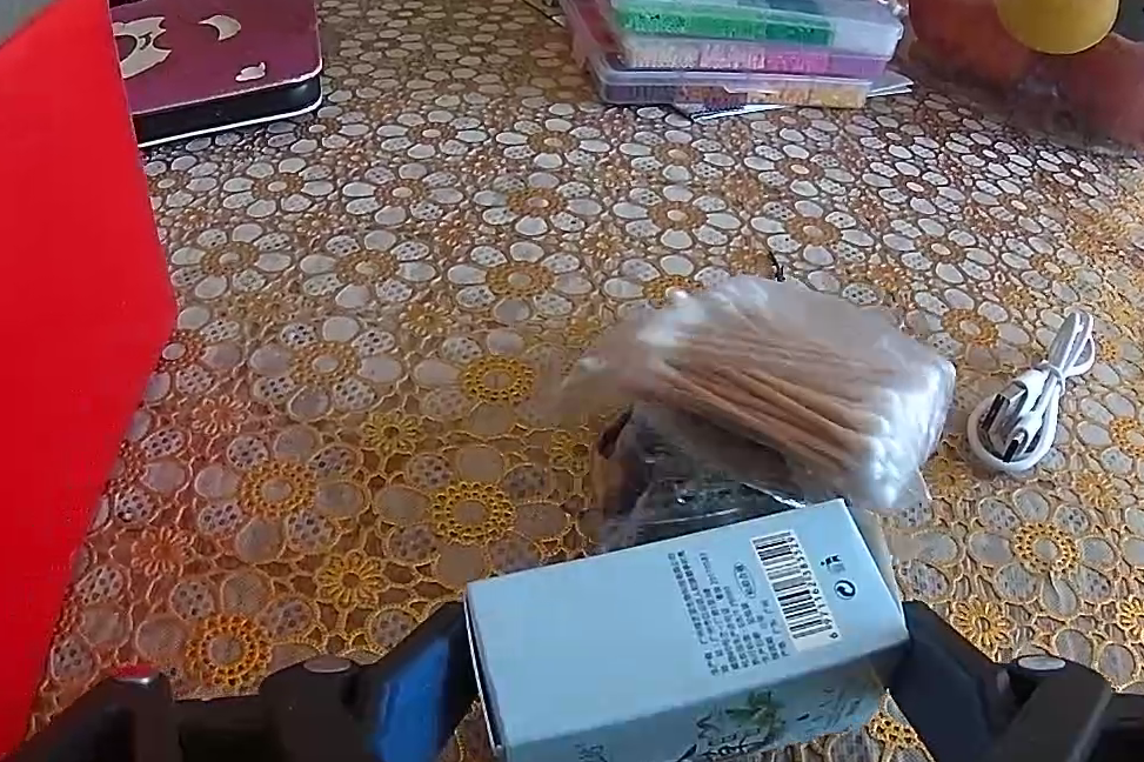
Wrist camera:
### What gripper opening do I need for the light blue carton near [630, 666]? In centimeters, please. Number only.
3.7

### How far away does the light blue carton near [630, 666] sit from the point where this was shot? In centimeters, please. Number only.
12.7

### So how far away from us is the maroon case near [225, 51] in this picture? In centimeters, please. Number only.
32.9

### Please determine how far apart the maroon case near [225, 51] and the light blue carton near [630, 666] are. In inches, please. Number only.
13.5

